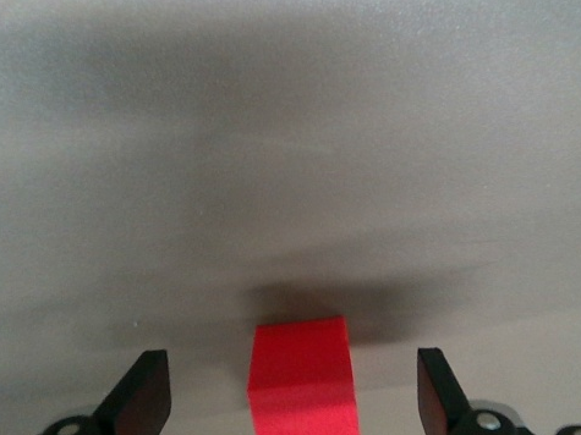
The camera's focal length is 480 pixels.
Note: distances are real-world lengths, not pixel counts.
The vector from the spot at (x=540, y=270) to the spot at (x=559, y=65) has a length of 3.0 inches.
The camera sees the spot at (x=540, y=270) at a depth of 6.8 inches.
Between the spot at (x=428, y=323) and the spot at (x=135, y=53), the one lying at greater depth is the spot at (x=428, y=323).
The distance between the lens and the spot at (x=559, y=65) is 5.6 inches.
